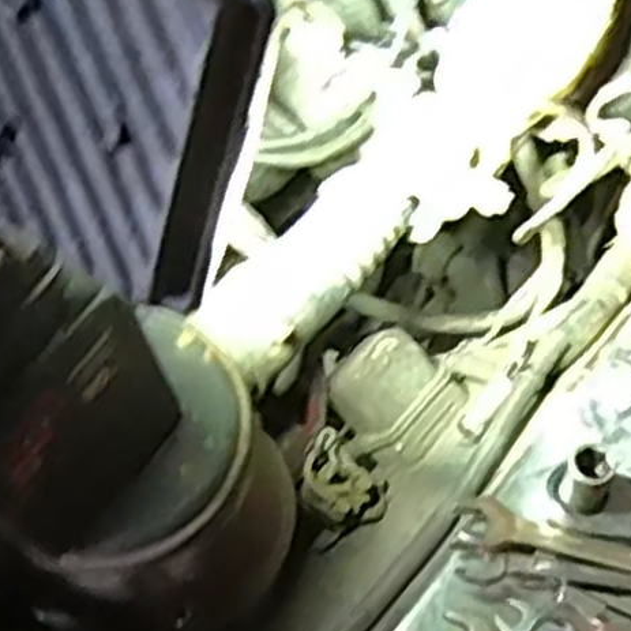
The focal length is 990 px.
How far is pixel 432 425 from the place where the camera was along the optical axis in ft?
2.266

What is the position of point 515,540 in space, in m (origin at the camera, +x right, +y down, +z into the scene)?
(0.110, 0.124, 0.532)

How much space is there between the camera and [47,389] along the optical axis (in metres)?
0.417

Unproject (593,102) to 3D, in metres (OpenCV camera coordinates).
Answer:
(0.173, -0.130, 0.631)

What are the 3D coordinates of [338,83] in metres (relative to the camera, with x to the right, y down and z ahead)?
(0.018, -0.169, 0.761)

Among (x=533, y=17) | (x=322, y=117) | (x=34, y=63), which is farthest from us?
(x=322, y=117)

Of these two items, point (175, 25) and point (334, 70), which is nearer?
point (175, 25)

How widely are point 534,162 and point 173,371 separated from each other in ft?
1.047

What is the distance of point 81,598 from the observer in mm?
526

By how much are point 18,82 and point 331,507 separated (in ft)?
1.312

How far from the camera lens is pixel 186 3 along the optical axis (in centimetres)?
28.1

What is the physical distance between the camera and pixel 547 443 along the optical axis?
586mm

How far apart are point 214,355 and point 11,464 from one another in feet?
0.525

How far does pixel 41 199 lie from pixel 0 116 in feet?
0.092

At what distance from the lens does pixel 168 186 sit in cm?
29.9

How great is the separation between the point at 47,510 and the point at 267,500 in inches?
7.73

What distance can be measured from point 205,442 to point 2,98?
0.237 metres

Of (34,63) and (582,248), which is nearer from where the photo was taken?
(34,63)

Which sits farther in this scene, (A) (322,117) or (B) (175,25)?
(A) (322,117)

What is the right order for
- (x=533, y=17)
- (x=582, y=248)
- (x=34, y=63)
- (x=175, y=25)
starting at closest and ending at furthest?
1. (x=175, y=25)
2. (x=34, y=63)
3. (x=533, y=17)
4. (x=582, y=248)

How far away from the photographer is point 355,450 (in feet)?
2.325

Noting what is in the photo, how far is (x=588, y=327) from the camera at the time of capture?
2.044ft

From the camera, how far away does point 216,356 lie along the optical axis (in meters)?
0.550
